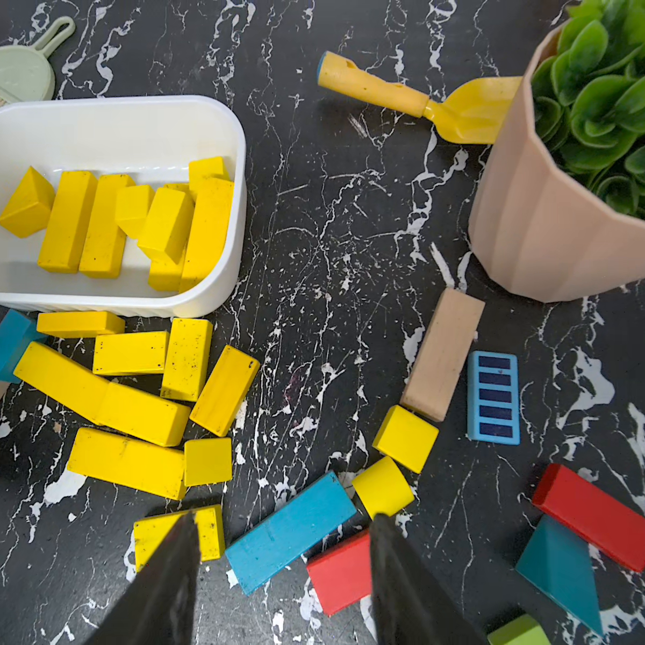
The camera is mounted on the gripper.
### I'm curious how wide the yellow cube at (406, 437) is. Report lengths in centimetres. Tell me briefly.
Measured across, the yellow cube at (406, 437) comes to 3.4 centimetres.

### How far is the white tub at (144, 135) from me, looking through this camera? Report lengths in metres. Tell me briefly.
The depth of the white tub at (144, 135) is 0.316 metres.

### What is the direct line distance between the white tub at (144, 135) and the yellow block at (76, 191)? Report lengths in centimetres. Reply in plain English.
Straight-line distance, the white tub at (144, 135) to the yellow block at (76, 191): 8.1 centimetres.

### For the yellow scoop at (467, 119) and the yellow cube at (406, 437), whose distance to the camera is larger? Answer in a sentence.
Seen from the camera, of the yellow scoop at (467, 119) and the yellow cube at (406, 437) the further one is the yellow scoop.

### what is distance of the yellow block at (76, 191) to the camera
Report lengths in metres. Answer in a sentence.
The camera sees the yellow block at (76, 191) at a depth of 0.332 metres.

